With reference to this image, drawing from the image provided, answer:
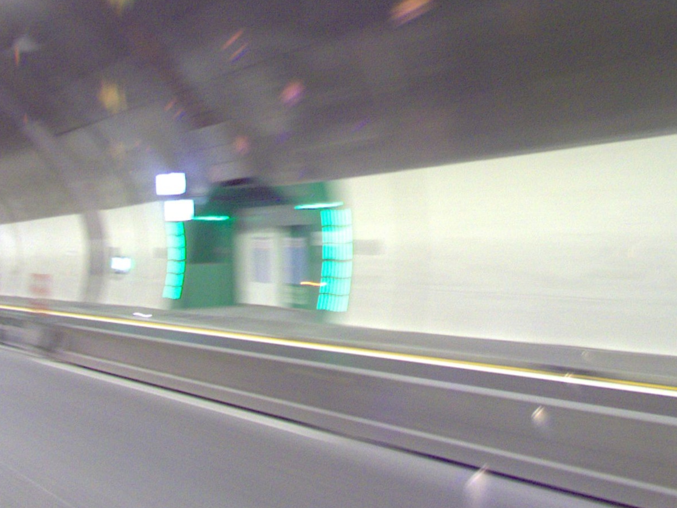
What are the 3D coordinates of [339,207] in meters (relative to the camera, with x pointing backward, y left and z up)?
(-11.93, -0.03, 0.93)

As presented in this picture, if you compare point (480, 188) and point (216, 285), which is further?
point (216, 285)

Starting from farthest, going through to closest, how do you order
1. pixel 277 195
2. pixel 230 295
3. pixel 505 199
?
pixel 230 295, pixel 277 195, pixel 505 199

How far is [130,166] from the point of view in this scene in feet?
53.9

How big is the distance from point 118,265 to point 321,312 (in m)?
8.39

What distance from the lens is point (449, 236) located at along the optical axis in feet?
33.8

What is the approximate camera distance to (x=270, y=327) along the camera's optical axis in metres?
12.1

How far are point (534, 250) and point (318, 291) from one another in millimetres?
5789

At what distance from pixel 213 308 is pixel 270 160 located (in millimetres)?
4992

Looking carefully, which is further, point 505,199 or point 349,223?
point 349,223

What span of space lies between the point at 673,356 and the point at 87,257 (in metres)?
18.1

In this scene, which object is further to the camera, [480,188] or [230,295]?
[230,295]

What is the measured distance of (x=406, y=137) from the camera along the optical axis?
1037cm

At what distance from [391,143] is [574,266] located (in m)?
3.92

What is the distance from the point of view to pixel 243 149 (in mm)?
13164

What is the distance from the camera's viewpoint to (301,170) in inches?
488

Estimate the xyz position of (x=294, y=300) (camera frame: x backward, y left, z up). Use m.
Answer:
(-14.62, 1.14, -1.15)

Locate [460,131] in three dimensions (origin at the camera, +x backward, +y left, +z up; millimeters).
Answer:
(-9722, -2074, 2034)

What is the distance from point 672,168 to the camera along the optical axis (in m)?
7.90

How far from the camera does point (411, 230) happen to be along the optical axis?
10.9 m

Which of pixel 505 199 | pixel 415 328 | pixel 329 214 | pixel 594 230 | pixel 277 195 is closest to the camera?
pixel 594 230

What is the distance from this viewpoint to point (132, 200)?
17.3 m

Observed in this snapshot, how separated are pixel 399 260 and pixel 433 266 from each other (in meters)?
0.77
